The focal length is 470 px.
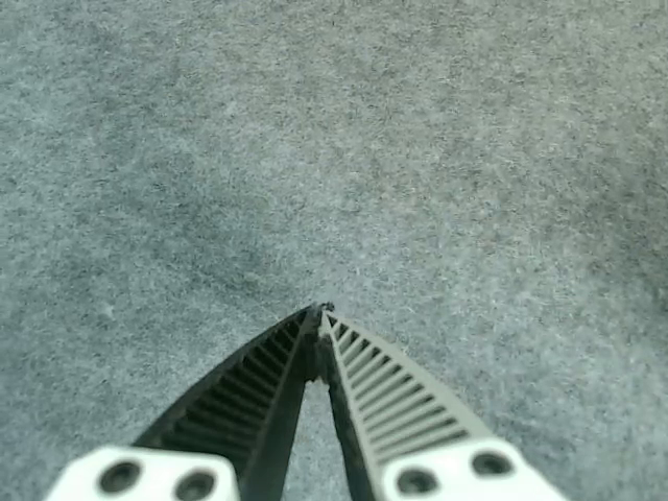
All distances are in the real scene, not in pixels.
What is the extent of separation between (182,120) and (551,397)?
20.4cm

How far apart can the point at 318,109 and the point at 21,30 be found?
157mm

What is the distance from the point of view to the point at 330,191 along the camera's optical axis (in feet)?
0.71

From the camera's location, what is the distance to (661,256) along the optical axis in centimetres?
21.8

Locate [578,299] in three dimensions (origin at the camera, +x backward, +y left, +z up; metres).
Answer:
(-0.207, -0.107, -0.022)

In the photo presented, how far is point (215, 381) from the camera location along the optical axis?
0.320 feet

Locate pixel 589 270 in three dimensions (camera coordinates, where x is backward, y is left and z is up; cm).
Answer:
(-21.3, -11.5, -1.0)

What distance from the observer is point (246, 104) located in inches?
9.13

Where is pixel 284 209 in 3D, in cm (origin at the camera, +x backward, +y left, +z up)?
(-21.3, 2.2, 1.8)

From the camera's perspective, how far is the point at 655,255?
0.22 meters

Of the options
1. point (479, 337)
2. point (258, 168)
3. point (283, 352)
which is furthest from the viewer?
point (258, 168)

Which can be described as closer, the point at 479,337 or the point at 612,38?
the point at 479,337

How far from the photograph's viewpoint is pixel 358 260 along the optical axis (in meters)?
0.21

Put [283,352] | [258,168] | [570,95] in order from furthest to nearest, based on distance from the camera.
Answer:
[570,95] → [258,168] → [283,352]

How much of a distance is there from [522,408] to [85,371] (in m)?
0.17

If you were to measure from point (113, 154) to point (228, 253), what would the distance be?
2.86 inches

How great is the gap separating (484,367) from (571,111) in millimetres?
143

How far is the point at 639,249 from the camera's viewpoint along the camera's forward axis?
21.8cm

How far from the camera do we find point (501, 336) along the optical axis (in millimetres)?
199

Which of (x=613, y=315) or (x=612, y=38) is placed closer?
(x=613, y=315)

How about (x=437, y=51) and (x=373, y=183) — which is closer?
(x=373, y=183)

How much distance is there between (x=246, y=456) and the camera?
0.269 ft

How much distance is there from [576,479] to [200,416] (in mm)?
160
